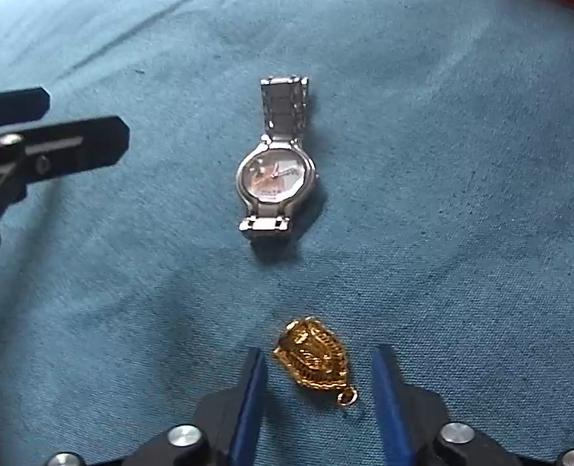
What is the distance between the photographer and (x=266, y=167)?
0.156 m

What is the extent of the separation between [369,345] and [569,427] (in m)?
0.073

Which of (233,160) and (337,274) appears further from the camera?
(233,160)

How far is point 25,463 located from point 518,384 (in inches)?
7.44

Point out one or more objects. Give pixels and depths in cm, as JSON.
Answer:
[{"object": "blue bed", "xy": [520, 266], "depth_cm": 12.3}]

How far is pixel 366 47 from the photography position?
0.184 metres

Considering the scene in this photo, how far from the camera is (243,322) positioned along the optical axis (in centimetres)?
13.6

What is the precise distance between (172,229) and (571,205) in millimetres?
155

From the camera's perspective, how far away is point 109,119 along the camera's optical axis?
12.9cm

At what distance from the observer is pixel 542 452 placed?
0.095 m

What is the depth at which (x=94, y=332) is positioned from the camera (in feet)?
0.479

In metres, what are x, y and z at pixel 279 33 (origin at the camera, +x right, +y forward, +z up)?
(-0.005, 0.201, 0.106)

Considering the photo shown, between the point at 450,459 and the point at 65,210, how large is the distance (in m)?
0.187

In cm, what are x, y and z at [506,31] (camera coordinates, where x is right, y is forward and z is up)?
(11.2, 17.4, 10.8)

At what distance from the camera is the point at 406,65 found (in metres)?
0.174

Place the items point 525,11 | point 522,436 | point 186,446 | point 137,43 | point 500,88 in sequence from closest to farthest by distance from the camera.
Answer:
point 186,446 → point 522,436 → point 500,88 → point 525,11 → point 137,43

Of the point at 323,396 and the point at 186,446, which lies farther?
the point at 323,396

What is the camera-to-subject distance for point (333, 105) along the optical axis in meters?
0.171
